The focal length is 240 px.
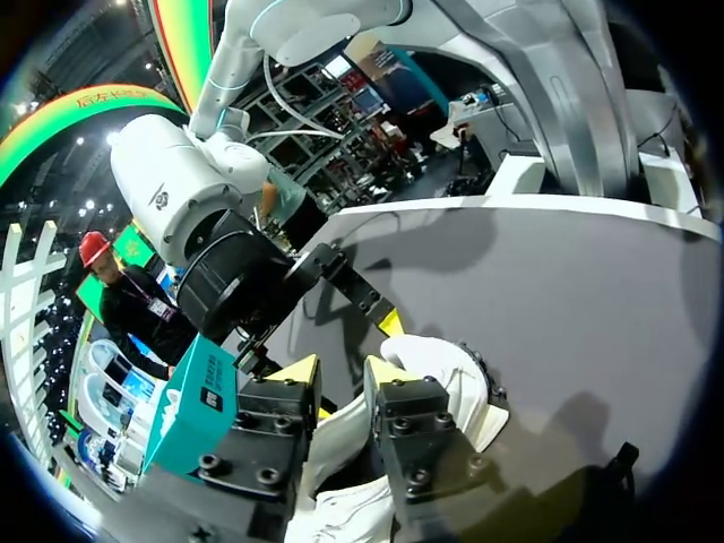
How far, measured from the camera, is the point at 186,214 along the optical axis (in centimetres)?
14.9

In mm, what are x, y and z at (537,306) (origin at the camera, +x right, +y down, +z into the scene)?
(186, 36, 188)

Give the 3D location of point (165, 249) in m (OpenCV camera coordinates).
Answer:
(-0.155, -0.018, 0.152)

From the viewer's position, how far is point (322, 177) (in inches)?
93.85

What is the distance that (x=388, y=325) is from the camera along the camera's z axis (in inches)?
7.24

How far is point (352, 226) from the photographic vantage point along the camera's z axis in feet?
2.34

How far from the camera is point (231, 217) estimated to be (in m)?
0.16

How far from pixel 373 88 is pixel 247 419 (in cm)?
378.0

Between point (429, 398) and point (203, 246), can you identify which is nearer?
point (429, 398)

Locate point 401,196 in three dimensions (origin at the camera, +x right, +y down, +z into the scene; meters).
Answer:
(0.525, -0.835, 2.563)

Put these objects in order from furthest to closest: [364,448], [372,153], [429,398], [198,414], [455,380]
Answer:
[372,153] → [198,414] → [364,448] → [455,380] → [429,398]

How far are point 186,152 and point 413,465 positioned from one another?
262mm

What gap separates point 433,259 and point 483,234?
87mm

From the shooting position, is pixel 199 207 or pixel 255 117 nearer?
pixel 199 207

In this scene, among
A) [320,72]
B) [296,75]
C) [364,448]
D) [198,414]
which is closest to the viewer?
[364,448]

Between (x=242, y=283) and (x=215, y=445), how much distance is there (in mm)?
424

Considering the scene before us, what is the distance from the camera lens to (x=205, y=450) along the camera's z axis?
0.29 meters

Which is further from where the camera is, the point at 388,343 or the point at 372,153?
the point at 372,153

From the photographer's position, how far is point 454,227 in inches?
14.68

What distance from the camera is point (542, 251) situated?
0.719 ft

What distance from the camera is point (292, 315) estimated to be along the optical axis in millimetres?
570

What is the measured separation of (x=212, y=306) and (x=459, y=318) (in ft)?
0.81

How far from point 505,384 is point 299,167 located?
7.648 ft
